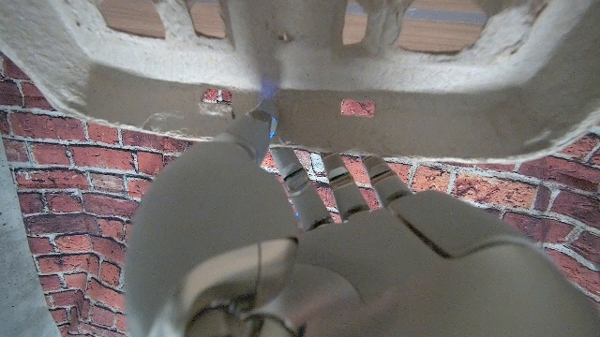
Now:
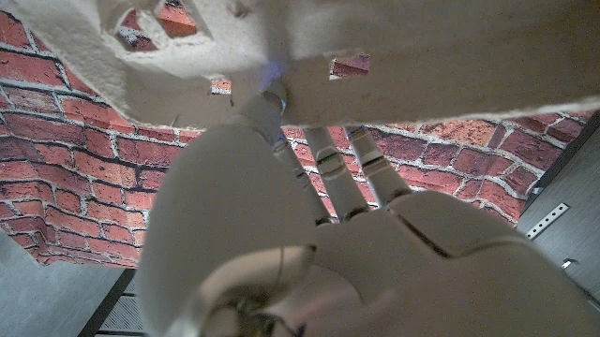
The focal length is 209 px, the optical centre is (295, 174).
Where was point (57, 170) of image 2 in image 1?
[108, 243]
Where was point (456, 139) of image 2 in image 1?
[494, 203]
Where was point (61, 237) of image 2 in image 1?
[93, 312]
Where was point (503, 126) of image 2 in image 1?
[546, 187]
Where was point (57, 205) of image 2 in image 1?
[99, 277]
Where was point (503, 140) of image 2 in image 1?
[552, 202]
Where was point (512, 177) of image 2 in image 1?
[579, 244]
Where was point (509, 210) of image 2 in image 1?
[592, 286]
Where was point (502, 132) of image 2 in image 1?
[546, 193]
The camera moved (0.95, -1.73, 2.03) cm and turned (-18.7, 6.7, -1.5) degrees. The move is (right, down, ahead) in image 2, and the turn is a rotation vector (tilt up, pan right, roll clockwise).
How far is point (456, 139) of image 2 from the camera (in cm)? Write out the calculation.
Same point in image 1: (494, 203)
Lens distortion: small
Without the rotation = (494, 203) rotated by (18.7, -6.7, 1.5) degrees = (453, 139)
Shift in x = 453 - 456 = -3 px, too small to triangulate
Depth by eye ≈ 53.3 cm
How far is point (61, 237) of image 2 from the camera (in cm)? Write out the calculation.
Same point in image 1: (93, 312)
Lens distortion: small, but non-square pixels can throw off triangulation
Depth by eye ≈ 67.8 cm
